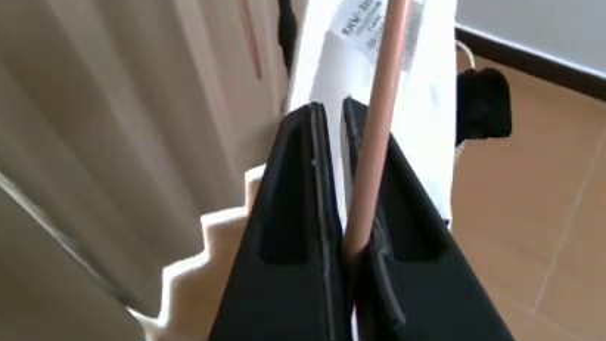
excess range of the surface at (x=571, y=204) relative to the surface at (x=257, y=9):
0.3 m
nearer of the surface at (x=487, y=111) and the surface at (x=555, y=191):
the surface at (x=487, y=111)
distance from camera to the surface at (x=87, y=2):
0.7 m
